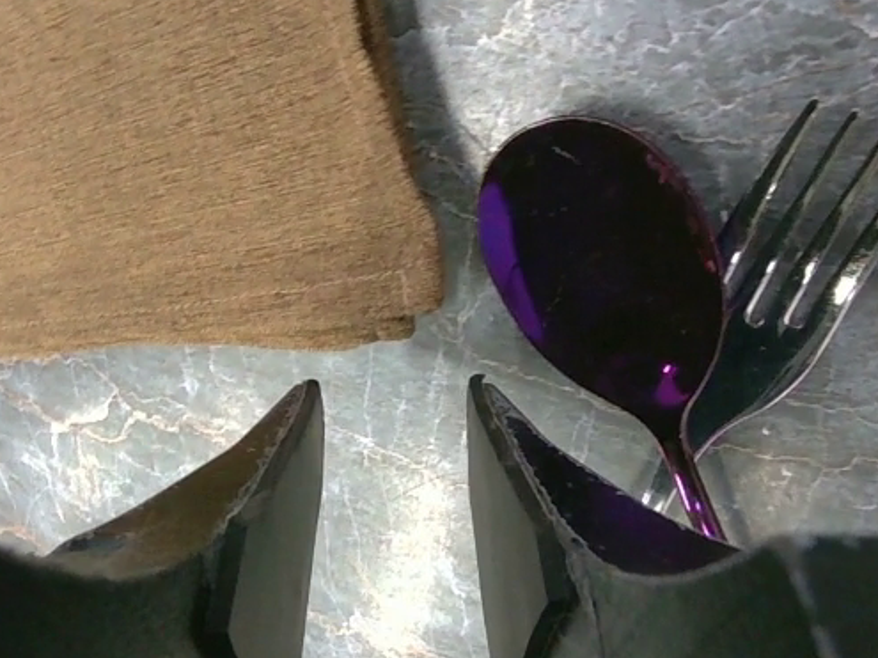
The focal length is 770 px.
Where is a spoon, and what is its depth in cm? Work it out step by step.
Location: (596, 240)
Opposite edges: (558, 369), (720, 281)
Size in pixels = √((720 − 558)² + (369 − 281)²) = 184 px
True size ≈ 3.1 cm
Depth = focal length × true size / size in pixels = 770 × 3.1 / 184 = 13.0 cm
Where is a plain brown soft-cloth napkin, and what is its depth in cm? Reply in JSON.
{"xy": [54, 84], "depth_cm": 18.5}
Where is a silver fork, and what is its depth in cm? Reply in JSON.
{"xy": [779, 332], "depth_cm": 12.8}
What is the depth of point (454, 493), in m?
0.18
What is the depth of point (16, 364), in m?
0.24
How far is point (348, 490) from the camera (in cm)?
19.3
